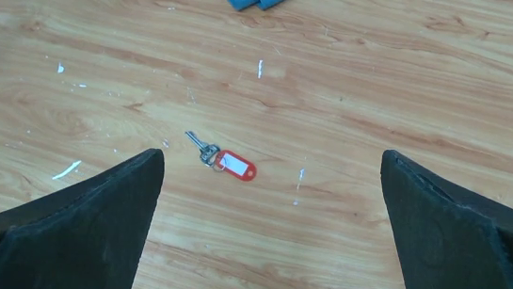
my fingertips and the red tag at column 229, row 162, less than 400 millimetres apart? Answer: Yep
